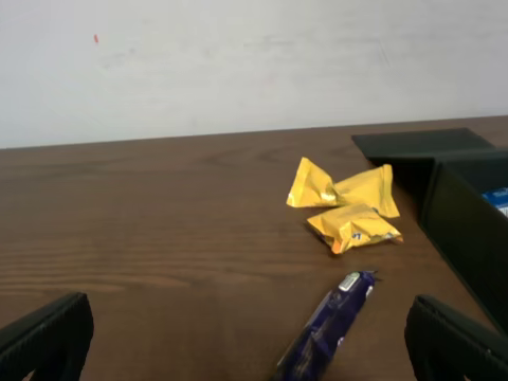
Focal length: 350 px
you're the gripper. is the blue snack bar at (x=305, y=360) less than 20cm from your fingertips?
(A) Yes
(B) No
(A) Yes

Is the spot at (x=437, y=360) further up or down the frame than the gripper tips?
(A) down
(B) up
(A) down

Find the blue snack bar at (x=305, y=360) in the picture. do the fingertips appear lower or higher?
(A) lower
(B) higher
(B) higher

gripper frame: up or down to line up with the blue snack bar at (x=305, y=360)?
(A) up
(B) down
(B) down

